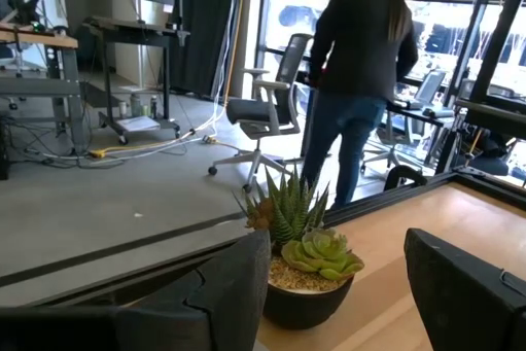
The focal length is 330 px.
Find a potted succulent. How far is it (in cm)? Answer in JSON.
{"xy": [315, 264], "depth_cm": 29.8}
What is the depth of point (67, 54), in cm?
231.2
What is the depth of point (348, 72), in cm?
144.6
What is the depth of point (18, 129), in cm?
291.1
